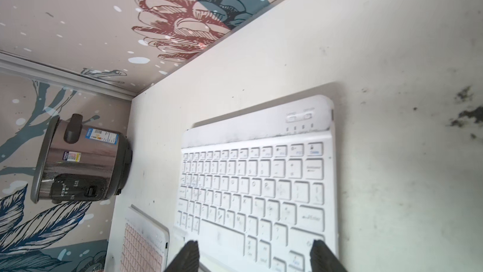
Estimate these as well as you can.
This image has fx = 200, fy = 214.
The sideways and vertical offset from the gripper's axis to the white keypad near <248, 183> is 1 centimetre left and 4 centimetres down.
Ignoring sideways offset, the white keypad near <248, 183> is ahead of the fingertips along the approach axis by 10 centimetres.
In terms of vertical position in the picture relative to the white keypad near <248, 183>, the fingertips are further down.
